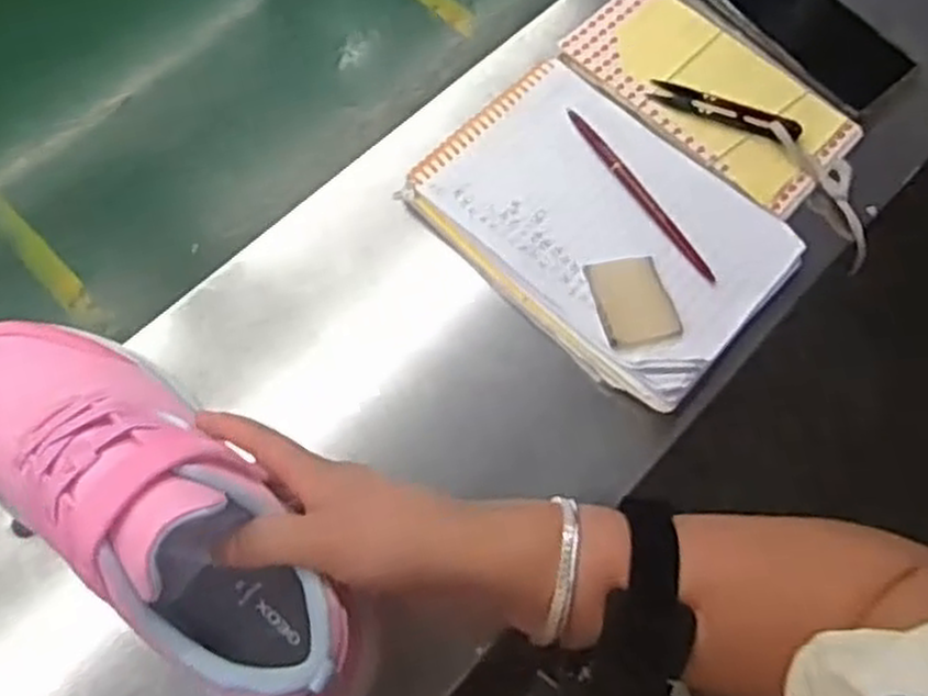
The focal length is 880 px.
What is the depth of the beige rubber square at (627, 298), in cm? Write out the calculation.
Edge pixels: (620, 258), (648, 346)
Real span parallel to the image plane: about 5.6 cm
Apparent span = sqrt((648 - 620)^2 + (346 - 258)^2) = 92 px
Depth = focal length * real span / apparent span = 880 * 5.6 / 92 = 53.6 cm
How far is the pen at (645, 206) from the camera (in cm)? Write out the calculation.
Edge pixels: (568, 110), (715, 282)
Real span parallel to the image plane: about 14.7 cm
Apparent span = sqrt((715 - 568)^2 + (282 - 110)^2) = 226 px
Depth = focal length * real span / apparent span = 880 * 14.7 / 226 = 57.2 cm
